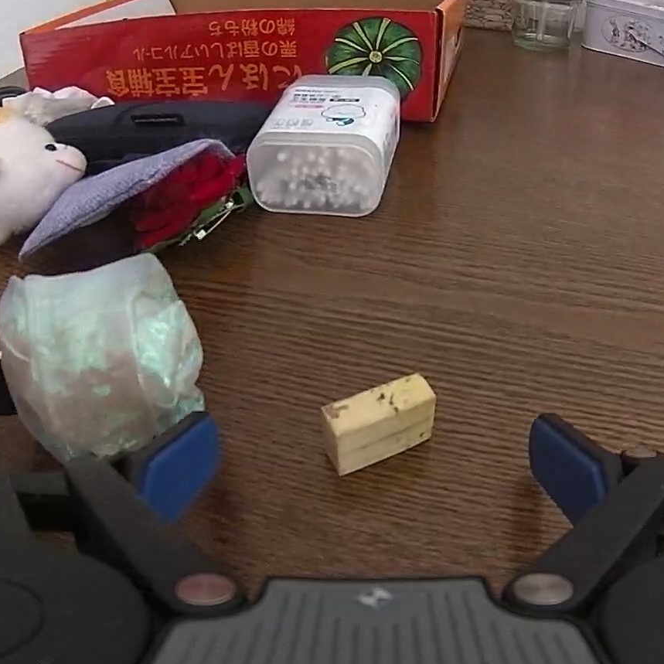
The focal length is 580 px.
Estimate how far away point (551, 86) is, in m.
0.43
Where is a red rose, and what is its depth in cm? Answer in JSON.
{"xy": [191, 199], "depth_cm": 23.1}
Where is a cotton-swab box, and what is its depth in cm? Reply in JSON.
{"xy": [330, 160], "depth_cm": 25.6}
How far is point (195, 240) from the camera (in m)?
0.26
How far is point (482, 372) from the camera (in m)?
0.19
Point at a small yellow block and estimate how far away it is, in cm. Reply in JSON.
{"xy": [380, 423], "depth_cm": 15.4}
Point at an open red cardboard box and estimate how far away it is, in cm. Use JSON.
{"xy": [237, 52], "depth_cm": 33.9}
